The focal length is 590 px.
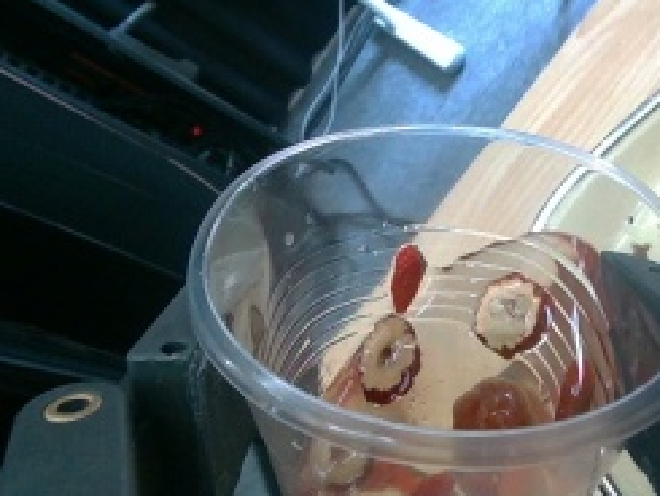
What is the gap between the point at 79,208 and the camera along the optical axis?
4.478ft

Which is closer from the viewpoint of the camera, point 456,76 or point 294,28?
point 456,76

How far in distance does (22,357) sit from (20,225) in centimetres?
24.4

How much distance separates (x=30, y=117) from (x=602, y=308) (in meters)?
1.29

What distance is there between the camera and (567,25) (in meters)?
1.25

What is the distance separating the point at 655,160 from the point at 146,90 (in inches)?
72.38

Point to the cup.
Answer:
(451, 367)

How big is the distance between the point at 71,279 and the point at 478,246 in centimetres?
115.7

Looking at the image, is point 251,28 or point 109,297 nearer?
point 109,297

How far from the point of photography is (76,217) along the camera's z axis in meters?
1.38

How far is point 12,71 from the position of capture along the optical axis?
1114 mm

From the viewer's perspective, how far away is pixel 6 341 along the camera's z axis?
113.2 cm

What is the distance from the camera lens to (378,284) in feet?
0.47

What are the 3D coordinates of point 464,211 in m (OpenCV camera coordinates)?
(0.031, -0.008, 0.132)

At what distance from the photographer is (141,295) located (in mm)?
1216

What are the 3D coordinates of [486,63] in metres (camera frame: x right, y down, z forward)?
(0.384, -0.449, 1.420)

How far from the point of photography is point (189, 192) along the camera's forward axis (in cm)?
138.6
